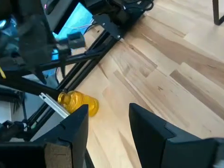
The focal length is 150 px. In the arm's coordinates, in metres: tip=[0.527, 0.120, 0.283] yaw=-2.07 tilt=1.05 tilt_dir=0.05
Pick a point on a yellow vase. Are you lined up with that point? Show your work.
Yellow vase: at (78, 101)
Where the gripper would land if it went straight down: (196, 141)
Error right in the image ≈ -0.240 m
Error up in the image ≈ 0.117 m
Image right, in the arm's axes = (cos(yaw), sin(yaw)) = (cos(-2.07), sin(-2.07)) = (-0.479, -0.878)
Image up, in the arm's axes = (-sin(yaw), cos(yaw)) = (0.878, -0.479)
Move = error right · image right + error up · image up = -0.240 · (-0.479, -0.878) + 0.117 · (0.878, -0.479) = (0.218, 0.155) m
New position = tip + move = (0.527, 0.120) + (0.218, 0.155) = (0.745, 0.275) m
Distance to move = √(0.218² + 0.155²) = 0.267 m
Lined up (within 0.02 m)? 0.267 ≥ 0.02, so no
